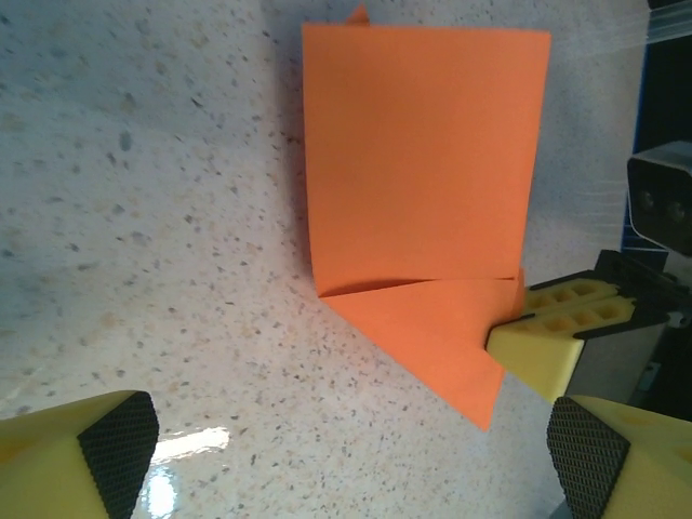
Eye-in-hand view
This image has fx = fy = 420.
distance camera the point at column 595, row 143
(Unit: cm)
about 48.3 cm
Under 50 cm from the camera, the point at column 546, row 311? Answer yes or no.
yes
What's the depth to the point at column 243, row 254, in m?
about 0.154 m
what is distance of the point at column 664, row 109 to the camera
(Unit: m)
about 0.668 m
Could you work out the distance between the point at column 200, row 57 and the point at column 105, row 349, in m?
about 0.095 m
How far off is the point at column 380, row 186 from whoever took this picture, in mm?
about 158 mm
